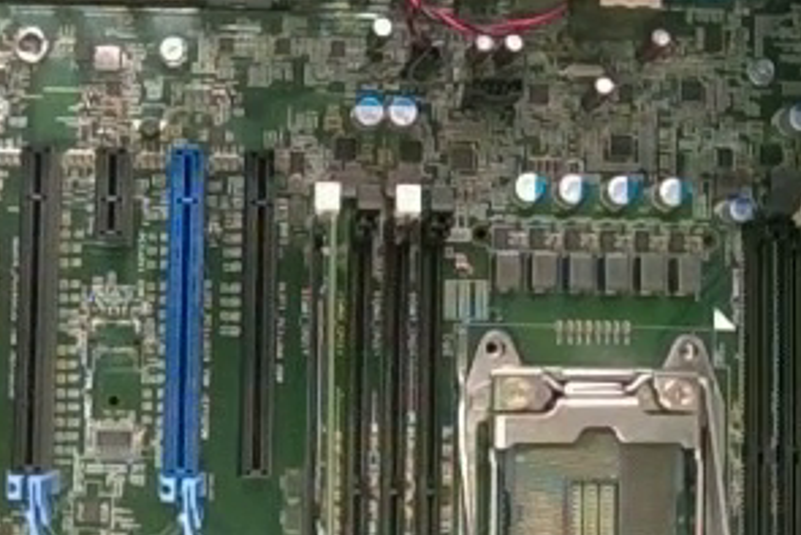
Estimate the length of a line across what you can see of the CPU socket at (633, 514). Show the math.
Real span ≈ 7.7 cm
Opposite edges: (463, 512), (726, 516)
Span in pixels = √((726 − 463)² + (516 − 512)²) = 263 px
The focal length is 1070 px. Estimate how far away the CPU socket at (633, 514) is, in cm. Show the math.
Depth = focal length × real span ÷ span in pixels = 1070 × 7.7 ÷ 263 = 31.3 cm
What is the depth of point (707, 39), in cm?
31.7
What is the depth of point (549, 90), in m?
0.32
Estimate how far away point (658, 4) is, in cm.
28.6
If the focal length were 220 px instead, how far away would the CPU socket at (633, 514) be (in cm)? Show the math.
Depth = focal length × real span ÷ span in pixels = 220 × 7.7 ÷ 263 = 6.4 cm
